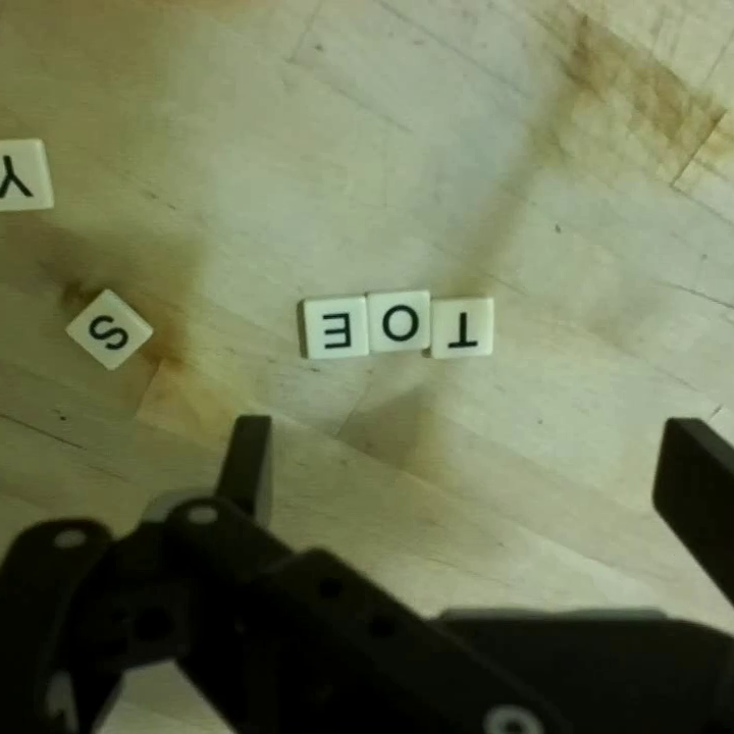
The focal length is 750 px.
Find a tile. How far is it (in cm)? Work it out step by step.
Position in the image: (109, 329)
Edge pixels: (86, 308), (132, 352)
Size in pixels = sqrt((132 - 86)**2 + (352 - 308)**2) = 64 px
Actual size ~ 1.9 cm
Depth = focal length * actual size / size in pixels = 750 * 1.9 / 64 = 22.3 cm
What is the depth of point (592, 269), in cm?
22.1
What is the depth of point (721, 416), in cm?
24.3
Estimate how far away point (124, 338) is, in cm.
22.3
